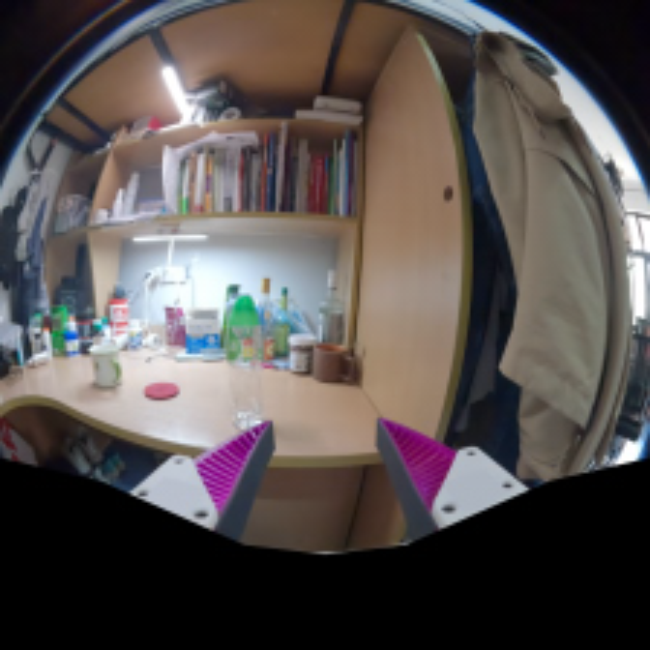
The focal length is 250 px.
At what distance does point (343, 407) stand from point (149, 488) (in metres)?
0.51

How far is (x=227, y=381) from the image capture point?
0.61 m

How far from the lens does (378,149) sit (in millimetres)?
559

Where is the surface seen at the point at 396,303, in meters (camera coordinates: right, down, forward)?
(0.139, -0.040, 0.483)

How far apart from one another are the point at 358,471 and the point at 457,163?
2.233 feet

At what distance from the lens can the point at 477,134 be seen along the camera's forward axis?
213 millimetres

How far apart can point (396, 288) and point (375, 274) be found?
0.433 feet

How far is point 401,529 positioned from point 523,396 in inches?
13.39

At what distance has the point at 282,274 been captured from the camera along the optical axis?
1.04m

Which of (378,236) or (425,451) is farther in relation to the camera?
(378,236)

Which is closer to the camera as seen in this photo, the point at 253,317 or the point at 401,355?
the point at 253,317

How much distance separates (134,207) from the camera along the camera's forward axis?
70.9cm

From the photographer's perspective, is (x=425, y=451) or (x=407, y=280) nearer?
(x=425, y=451)

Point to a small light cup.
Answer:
[108,369]

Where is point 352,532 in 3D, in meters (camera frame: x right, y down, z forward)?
(0.087, 0.662, 0.592)

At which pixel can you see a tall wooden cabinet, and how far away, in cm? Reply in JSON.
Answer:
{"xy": [416, 248], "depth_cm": 39.7}

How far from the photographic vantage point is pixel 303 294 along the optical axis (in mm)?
1065

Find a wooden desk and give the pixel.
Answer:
(262, 416)

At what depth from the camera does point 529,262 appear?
185mm

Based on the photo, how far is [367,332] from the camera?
0.66 metres
